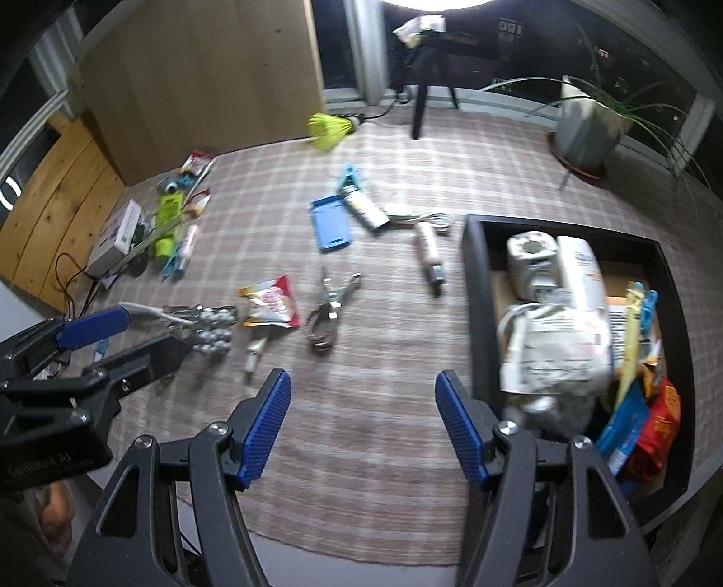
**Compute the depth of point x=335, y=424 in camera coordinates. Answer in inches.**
Maybe 9.3 inches.

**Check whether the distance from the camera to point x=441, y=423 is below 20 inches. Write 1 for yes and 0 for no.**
1

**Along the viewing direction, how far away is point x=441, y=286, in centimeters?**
That's 27.8 centimeters.

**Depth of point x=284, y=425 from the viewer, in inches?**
About 9.5 inches.

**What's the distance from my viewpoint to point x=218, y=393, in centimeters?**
25.8 centimeters or so.

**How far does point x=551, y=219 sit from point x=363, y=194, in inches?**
It's about 10.0 inches.

